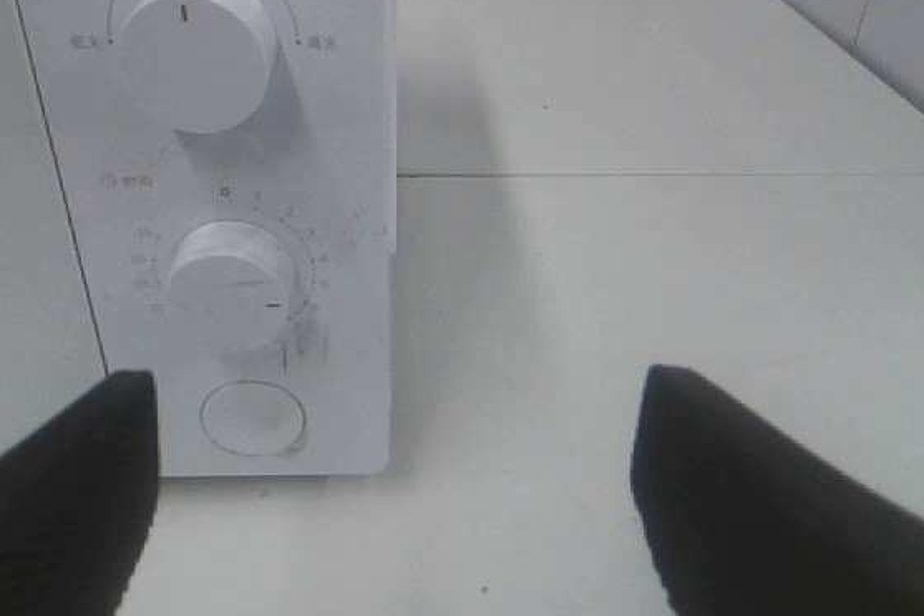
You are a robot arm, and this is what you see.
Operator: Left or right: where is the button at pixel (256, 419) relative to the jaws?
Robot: To bring the tool in line with the button at pixel (256, 419), nudge it left.
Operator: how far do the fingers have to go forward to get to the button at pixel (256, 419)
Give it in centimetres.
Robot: In the pointing direction, the distance still to close between the jaws and the button at pixel (256, 419) is 14.5 centimetres.
